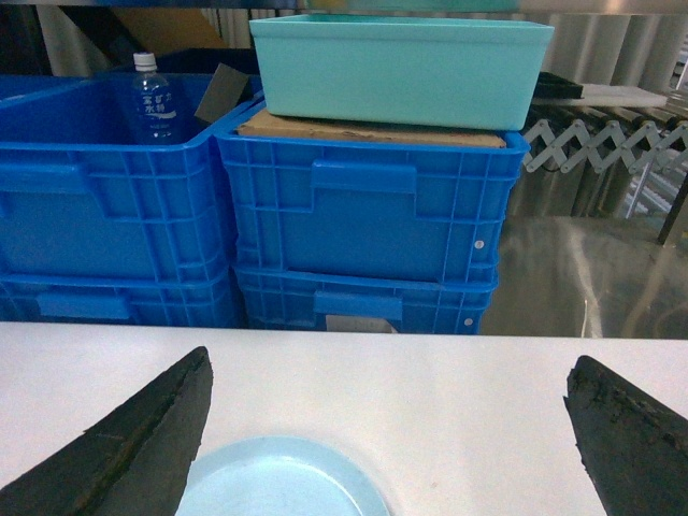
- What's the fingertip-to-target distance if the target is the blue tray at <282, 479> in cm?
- 28.2 cm
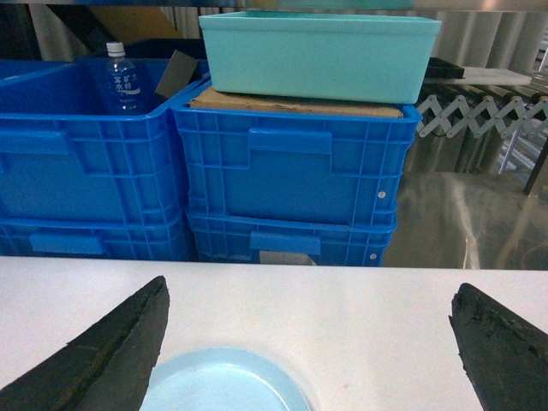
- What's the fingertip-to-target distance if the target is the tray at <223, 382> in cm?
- 28.2 cm
